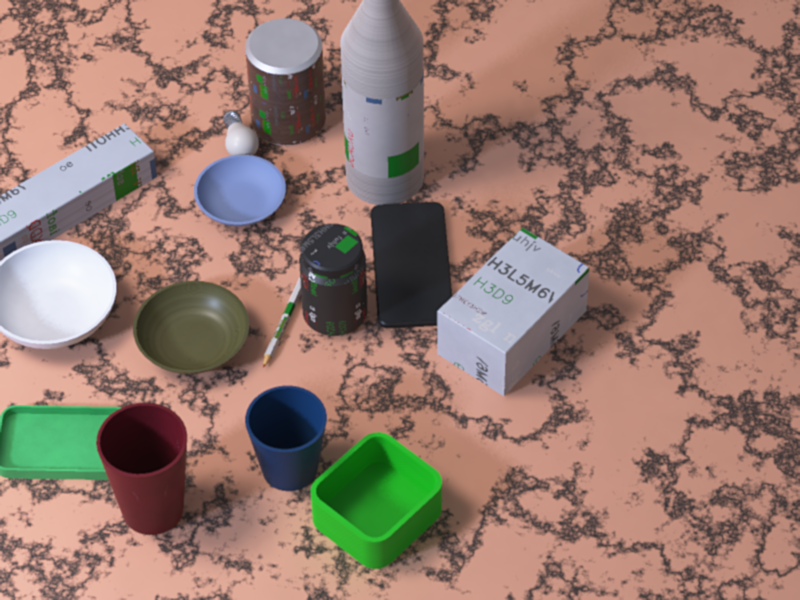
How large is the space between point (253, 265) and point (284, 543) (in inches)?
12.34

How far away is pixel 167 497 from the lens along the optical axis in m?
2.105

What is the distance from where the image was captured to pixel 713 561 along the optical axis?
2.129 meters

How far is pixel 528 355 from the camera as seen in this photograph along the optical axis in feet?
7.339

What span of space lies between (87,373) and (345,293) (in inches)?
9.82

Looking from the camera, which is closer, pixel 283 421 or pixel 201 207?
pixel 283 421

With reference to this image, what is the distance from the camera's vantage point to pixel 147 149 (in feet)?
7.802

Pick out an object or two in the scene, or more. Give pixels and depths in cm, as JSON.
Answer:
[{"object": "phone", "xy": [410, 263], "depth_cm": 232.7}, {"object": "pencil", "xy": [282, 323], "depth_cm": 228.5}]

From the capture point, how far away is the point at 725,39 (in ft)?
8.253

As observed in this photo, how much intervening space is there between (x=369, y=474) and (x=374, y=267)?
0.762 feet

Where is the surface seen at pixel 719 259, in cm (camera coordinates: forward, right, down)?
(233.7, 30.2, -3.8)

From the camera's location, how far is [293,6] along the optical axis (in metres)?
2.551

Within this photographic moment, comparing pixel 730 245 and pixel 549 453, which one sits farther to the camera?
pixel 730 245

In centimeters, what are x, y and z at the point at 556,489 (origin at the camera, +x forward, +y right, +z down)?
(217.7, 13.8, 16.7)

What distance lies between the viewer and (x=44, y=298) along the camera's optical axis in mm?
2310

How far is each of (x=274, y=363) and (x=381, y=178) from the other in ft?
0.711

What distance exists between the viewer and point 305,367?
7.424ft

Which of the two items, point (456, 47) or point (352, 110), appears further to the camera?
point (456, 47)
